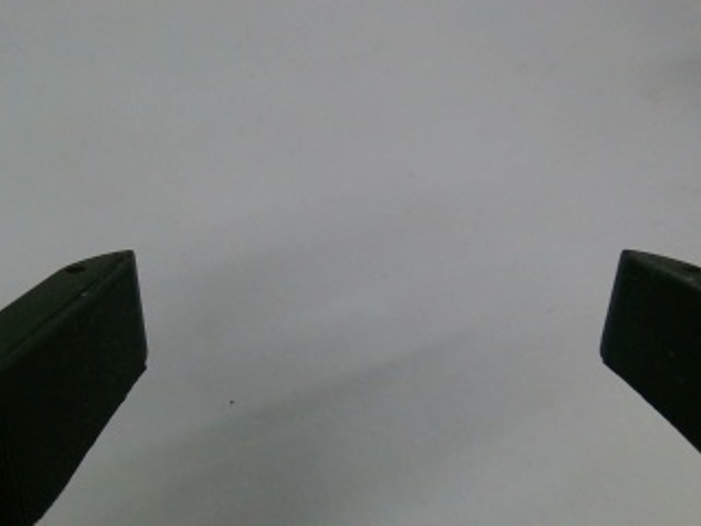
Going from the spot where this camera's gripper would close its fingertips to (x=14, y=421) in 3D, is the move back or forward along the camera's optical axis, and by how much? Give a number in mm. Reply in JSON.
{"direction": "back", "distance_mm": 53}

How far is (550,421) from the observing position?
0.169 m

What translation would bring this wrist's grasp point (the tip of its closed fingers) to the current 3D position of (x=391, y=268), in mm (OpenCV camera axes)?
(8, 0, 74)

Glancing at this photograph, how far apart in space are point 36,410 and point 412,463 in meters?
0.119

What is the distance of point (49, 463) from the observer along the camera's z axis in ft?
0.212

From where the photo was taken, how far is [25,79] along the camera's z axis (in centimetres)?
19.6

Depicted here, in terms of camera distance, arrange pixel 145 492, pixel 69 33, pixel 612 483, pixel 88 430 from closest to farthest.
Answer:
pixel 88 430
pixel 145 492
pixel 612 483
pixel 69 33

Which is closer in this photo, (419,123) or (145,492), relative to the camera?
(145,492)

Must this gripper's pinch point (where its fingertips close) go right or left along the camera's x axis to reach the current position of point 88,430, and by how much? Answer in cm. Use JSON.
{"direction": "left", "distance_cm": 4.9}

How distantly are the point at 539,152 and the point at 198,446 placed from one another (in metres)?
0.195

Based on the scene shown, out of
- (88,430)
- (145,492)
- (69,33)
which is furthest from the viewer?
(69,33)

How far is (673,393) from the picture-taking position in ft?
0.265

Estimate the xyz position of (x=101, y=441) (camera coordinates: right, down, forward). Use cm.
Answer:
(-7.5, 5.4, 14.0)

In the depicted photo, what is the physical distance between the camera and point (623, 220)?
0.218 metres

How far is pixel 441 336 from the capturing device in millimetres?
176

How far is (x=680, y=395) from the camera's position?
0.080 m

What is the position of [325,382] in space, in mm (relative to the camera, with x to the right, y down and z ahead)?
(-9, 40, 161)

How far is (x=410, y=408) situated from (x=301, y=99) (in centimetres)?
14.3

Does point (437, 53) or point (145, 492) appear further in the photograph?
point (437, 53)

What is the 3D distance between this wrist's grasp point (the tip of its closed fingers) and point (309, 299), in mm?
67

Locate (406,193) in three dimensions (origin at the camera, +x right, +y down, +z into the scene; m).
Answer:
(0.024, -0.029, 0.203)

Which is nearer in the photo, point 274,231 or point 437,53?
point 274,231

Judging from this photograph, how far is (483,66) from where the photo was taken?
0.251 m

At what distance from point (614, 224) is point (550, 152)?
45 millimetres

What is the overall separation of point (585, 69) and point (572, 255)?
0.414 feet

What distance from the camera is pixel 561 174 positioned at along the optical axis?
225mm

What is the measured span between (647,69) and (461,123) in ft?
0.439
